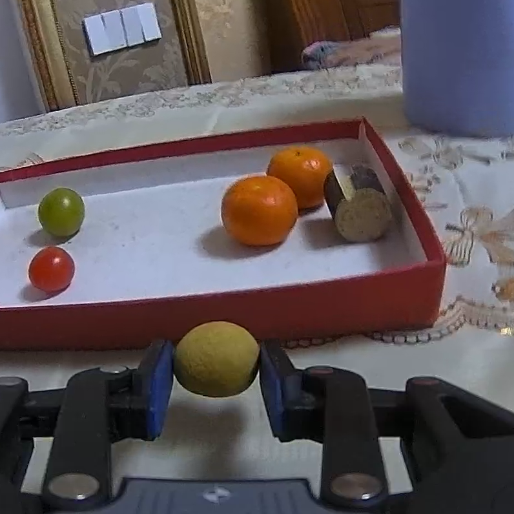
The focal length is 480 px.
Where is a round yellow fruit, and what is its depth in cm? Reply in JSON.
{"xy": [215, 359], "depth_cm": 13.2}
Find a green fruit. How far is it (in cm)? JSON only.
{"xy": [61, 210], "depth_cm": 31.9}
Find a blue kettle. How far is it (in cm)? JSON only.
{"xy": [478, 47], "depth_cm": 33.4}
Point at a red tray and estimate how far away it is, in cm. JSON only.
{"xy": [158, 263], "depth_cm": 28.1}
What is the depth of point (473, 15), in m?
0.325
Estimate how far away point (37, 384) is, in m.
0.208
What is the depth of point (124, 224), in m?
0.333
